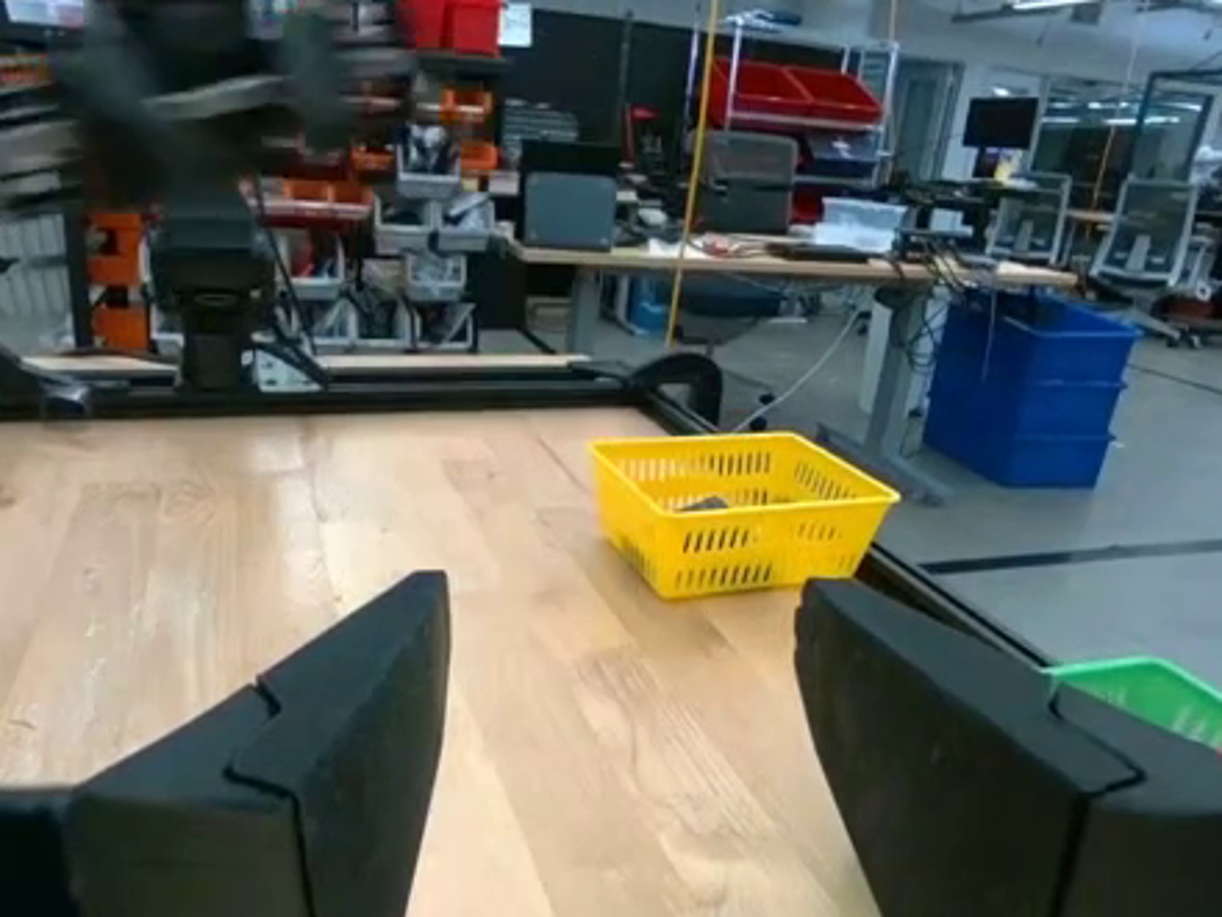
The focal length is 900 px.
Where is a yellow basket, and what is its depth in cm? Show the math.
Pixel: (740, 512)
Endpoints: (602, 521), (893, 505)
Apparent span = sqrt((893 - 602)**2 + (521 - 505)**2) = 291 px
Real span ~ 16.4 cm
Depth = focal length * real span / apparent span = 900 * 16.4 / 291 = 50.7 cm
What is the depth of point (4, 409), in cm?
65.9
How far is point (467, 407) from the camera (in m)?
0.77
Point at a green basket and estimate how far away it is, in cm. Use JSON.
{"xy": [1148, 687], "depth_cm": 34.3}
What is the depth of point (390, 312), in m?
2.42
